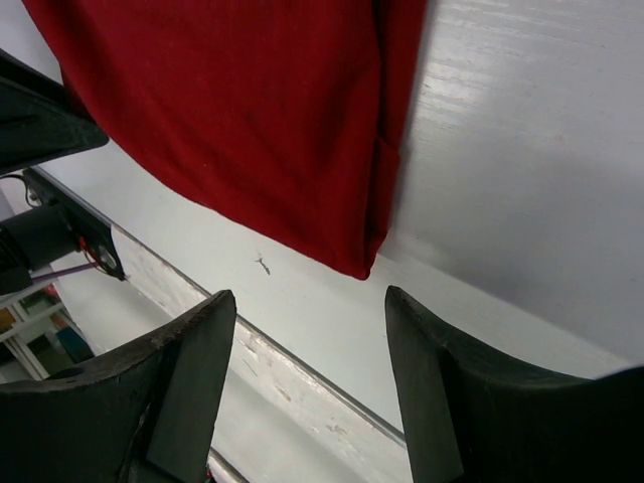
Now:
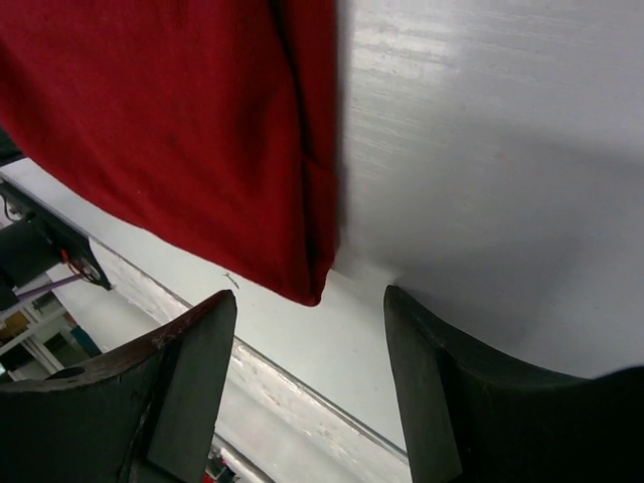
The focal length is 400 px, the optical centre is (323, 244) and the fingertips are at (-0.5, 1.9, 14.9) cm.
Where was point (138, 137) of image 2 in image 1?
[218, 111]
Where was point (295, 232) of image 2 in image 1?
[357, 206]
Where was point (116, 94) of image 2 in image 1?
[205, 69]
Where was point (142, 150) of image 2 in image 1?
[218, 124]
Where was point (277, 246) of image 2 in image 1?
[337, 218]
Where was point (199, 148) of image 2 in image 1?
[278, 123]
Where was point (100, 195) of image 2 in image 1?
[162, 168]
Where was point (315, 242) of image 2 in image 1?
[373, 217]
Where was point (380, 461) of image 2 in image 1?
[391, 457]
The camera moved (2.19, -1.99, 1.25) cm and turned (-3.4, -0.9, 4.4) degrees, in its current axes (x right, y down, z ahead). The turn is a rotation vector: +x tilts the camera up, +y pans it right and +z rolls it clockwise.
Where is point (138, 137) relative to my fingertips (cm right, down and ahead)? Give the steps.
Same point in image 1: (218, 111)
Lens distortion: small
Corrected for the turn = (218, 111) rotated by (3.4, 0.9, -4.4) degrees = (212, 93)
Shift in x = 212 - 138 = 74 px
Pixels from centre = 212 - 323 = -111 px
Depth = (focal length * move right - pixels from centre * move ahead) / shift = (400 * 2.19 - (-111) * 1.25) / 74 = (876 - (-138.75)) / 74 = 1014.75 / 74 = 13.7 cm
Right of the camera = (x - centre x) * depth / focal length = (138 - 323) * 13.7 / 400 = -6.3 cm
Down from the camera = (y - centre y) * depth / focal length = (137 - 244) * 13.7 / 400 = -3.7 cm
Offset = (right, down, depth) - fingertips = (-6.3, -3.7, 13.7) - (-0.5, 1.9, 14.9) = (-5.8, -5.6, -1.2) cm
Would closing now pinch that exact spot? no
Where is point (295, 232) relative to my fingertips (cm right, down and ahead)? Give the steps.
Same point in image 1: (357, 206)
Lens distortion: small
Corrected for the turn = (357, 206) rotated by (3.4, 0.9, -4.4) degrees = (360, 179)
Shift in x = 360 - 295 = 65 px
Pixels from centre = 360 - 323 = 37 px
Depth = (focal length * move right - pixels from centre * move ahead) / shift = (400 * 2.19 - 37 * 1.25) / 65 = (876 - 46.25) / 65 = 829.75 / 65 = 12.8 cm
Right of the camera = (x - centre x) * depth / focal length = (295 - 323) * 12.8 / 400 = -0.9 cm
Down from the camera = (y - centre y) * depth / focal length = (232 - 244) * 12.8 / 400 = -0.4 cm
Offset = (right, down, depth) - fingertips = (-0.9, -0.4, 12.8) - (-0.5, 1.9, 14.9) = (-0.4, -2.3, -2.1) cm
Would closing now pinch that exact spot? no
